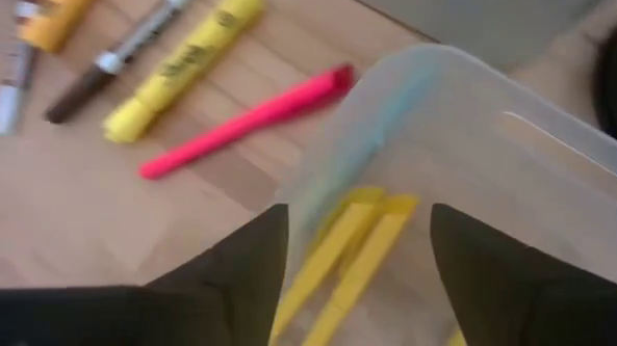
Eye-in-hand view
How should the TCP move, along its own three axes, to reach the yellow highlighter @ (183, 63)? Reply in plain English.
You'd move 9.7 cm left, 4.0 cm up and 10.9 cm forward.
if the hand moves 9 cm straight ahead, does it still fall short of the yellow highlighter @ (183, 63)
yep
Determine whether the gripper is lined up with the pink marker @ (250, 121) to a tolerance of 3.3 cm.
nope
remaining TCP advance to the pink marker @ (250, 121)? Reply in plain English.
About 9.4 cm.
